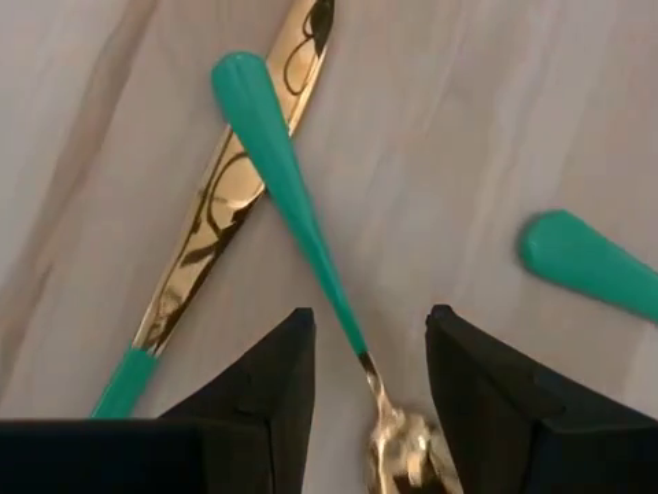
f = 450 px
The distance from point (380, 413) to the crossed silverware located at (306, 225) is 6.1 cm.
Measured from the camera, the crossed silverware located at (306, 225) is 12.9 cm away.
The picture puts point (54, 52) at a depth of 12.7 cm.
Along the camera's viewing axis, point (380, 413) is 13.4 cm out.
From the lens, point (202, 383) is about 13.0 cm away.
